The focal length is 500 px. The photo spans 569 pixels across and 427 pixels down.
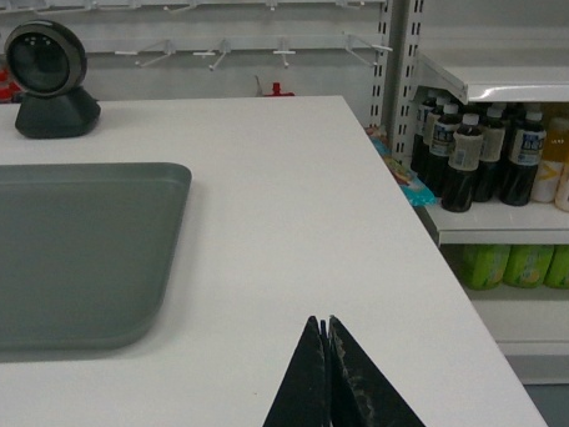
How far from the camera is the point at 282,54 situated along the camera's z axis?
1167 millimetres

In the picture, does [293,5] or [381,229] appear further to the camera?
[293,5]

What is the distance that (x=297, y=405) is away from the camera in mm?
74

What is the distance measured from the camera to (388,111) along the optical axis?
126.5 centimetres

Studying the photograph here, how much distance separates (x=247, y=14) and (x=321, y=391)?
3.781ft

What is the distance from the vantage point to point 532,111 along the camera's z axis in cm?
105.4

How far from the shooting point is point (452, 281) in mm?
375

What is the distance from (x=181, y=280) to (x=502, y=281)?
1111mm

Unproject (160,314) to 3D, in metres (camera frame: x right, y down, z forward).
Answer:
(-0.084, 0.068, 0.335)

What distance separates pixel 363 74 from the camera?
121.5 cm

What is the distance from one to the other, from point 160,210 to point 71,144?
226 millimetres

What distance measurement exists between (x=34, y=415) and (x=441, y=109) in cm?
104.7

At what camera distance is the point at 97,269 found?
0.373 m

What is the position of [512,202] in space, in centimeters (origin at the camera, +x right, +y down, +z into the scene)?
(50.2, -2.4, 111.5)

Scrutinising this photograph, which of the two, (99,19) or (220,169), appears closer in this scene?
(220,169)

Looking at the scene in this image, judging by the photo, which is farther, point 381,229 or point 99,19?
point 99,19

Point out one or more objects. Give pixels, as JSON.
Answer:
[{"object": "white shelf board", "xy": [544, 70]}, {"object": "silver tray", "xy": [10, 254]}]

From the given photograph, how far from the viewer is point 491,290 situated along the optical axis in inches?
49.48
